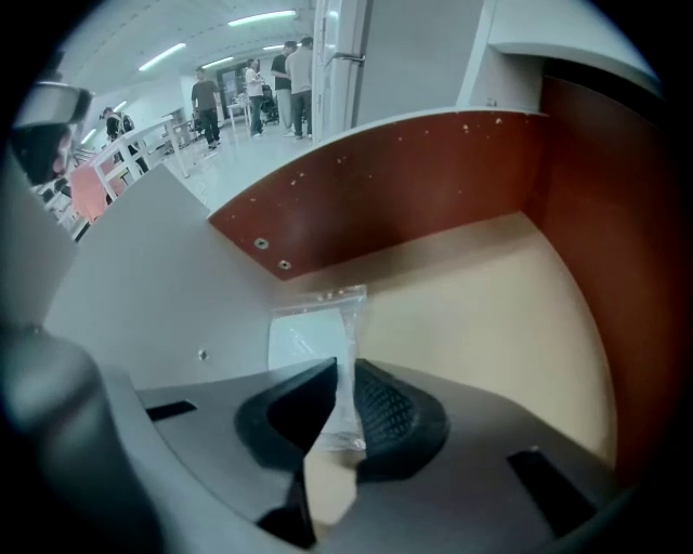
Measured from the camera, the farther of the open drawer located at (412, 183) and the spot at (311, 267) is the spot at (311, 267).
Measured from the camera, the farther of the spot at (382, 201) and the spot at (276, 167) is the spot at (382, 201).
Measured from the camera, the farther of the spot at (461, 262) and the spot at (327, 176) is the spot at (461, 262).
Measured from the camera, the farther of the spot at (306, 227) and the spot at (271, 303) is the spot at (271, 303).
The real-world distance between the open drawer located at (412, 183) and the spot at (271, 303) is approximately 16.3 centimetres.
